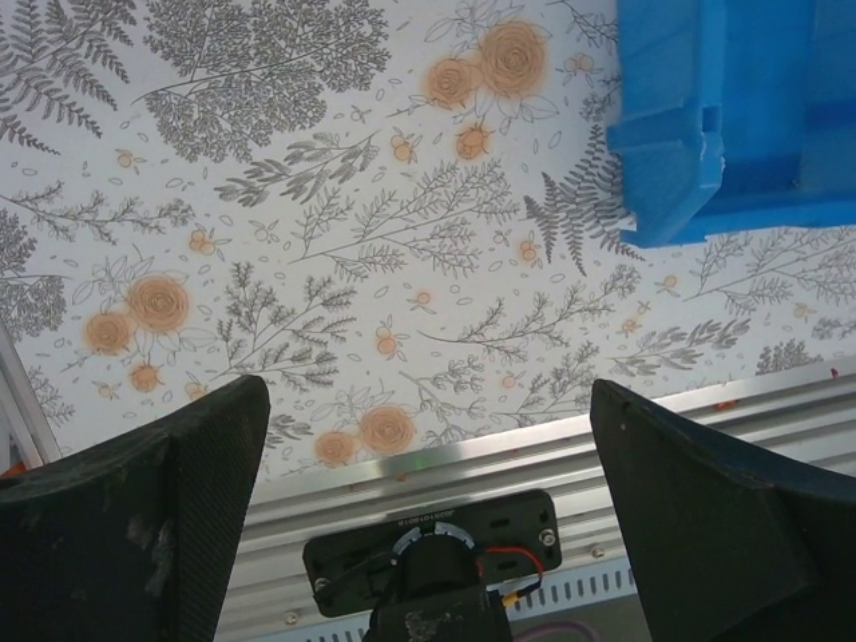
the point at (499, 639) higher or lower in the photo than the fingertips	lower
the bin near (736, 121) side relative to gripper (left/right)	right
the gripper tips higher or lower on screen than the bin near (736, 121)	lower
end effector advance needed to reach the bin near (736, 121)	24.7 cm
